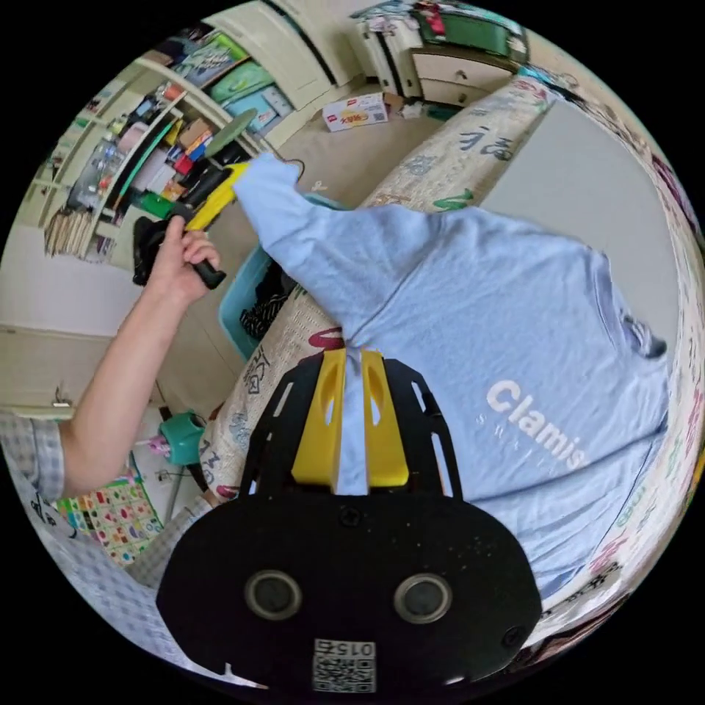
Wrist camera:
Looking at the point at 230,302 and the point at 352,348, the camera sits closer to the point at 352,348.
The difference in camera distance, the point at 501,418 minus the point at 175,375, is -110.4 centimetres.
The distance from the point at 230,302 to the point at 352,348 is 68.9 centimetres.
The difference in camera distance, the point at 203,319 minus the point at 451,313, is 95.8 centimetres.
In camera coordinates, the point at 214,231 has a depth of 120.9 centimetres.
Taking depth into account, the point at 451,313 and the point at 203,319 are 147.4 centimetres apart.
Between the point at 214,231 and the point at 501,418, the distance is 192.8 centimetres.
